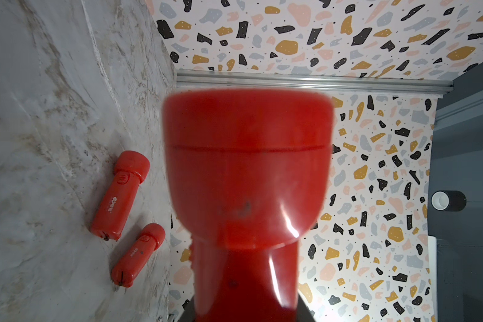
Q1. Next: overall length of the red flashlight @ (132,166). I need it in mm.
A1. about 122 millimetres

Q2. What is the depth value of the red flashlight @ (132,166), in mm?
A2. about 305 millimetres

